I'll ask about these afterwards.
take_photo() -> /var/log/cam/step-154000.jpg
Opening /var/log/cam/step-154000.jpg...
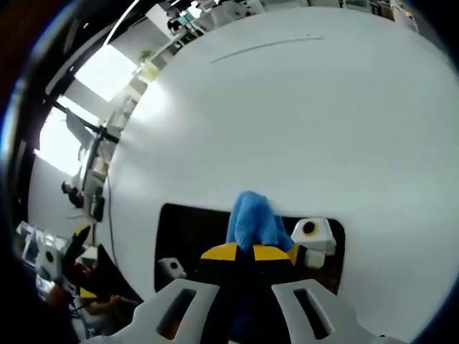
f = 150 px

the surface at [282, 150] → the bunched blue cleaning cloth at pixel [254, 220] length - 83 millimeters.
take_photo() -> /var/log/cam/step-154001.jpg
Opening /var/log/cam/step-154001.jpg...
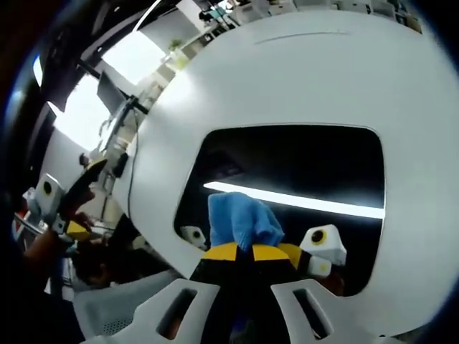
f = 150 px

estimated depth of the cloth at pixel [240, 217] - 111 millimeters.
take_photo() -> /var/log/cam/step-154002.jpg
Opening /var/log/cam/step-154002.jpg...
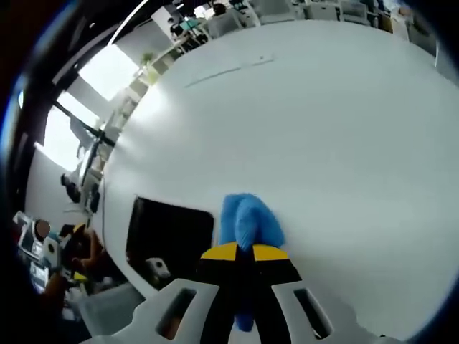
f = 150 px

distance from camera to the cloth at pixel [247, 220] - 107 millimeters.
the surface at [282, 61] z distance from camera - 278 millimeters.
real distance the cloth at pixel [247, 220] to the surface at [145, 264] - 238 millimeters.
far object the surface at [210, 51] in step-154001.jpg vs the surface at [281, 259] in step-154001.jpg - The surface at [210, 51] in step-154001.jpg.
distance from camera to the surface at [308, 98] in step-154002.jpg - 205 millimeters.
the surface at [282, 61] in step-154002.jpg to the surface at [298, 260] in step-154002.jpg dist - 399 millimeters.
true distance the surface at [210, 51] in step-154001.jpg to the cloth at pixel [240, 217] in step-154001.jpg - 778 millimeters.
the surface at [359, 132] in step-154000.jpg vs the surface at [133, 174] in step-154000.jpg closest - The surface at [359, 132] in step-154000.jpg.
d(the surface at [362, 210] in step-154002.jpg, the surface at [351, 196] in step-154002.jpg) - 22 millimeters.
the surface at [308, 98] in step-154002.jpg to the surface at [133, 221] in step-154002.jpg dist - 415 millimeters.
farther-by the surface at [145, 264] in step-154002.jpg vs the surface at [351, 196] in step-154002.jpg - 71 millimeters.
